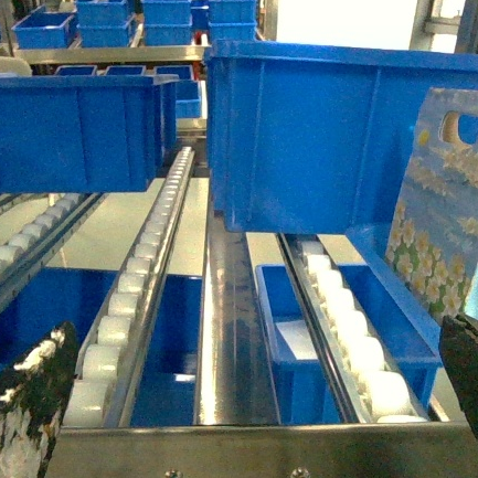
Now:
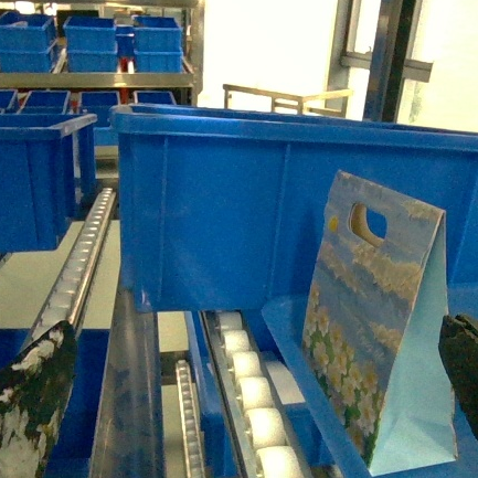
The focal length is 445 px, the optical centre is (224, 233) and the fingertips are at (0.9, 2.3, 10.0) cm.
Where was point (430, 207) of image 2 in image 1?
out of view
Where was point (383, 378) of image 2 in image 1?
[471, 265]
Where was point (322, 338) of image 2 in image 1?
[407, 249]
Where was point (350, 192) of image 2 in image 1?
[443, 104]
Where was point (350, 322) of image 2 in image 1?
[437, 225]
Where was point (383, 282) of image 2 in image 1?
[475, 177]
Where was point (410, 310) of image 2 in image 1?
out of view
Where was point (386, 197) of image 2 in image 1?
out of view
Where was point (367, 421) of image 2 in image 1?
[451, 309]
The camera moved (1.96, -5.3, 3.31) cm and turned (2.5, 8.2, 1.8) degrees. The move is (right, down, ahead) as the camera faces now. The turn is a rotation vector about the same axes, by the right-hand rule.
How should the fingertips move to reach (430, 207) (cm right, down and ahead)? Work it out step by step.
Match in image 1: out of view, so can't triangulate
Depth by eye ≈ 21.8 cm
Right of the camera = (x − centre x) × depth / focal length = (430 − 224) × 21.8 / 445 = 10.1 cm
Down from the camera = (y − centre y) × depth / focal length = (207 − 233) × 21.8 / 445 = -1.3 cm
From the fingertips = (right, down, depth) − fingertips = (10.1, -1.3, 21.8) − (0.9, 2.3, 10.0) = (9.2, -3.6, 11.8) cm
Would the fingertips close on that exact spot? no
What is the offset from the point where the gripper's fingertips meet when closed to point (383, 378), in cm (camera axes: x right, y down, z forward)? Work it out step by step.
Match in image 1: (471, 265)
Lens distortion: small
Without the rotation = (471, 265) rotated by (-2.5, -8.2, -1.8) degrees = (395, 276)
Shift in y = 276 − 378 = -102 px
Pixels from centre = 276 − 233 = 43 px
Depth = (focal length × move down − pixels from centre × move ahead) / shift = (445 × (-5.3) − 43 × 3.31) / (-102) = (-2358.5 − 142.33) / (-102) = -2500.83 / (-102) = 24.5 cm
Right of the camera = (x − centre x) × depth / focal length = (383 − 224) × 24.5 / 445 = 8.8 cm
Down from the camera = (y − centre y) × depth / focal length = (378 − 233) × 24.5 / 445 = 8.0 cm
From the fingertips = (right, down, depth) − fingertips = (8.8, 8.0, 24.5) − (0.9, 2.3, 10.0) = (7.9, 5.7, 14.5) cm
Would the fingertips close on that exact spot? no
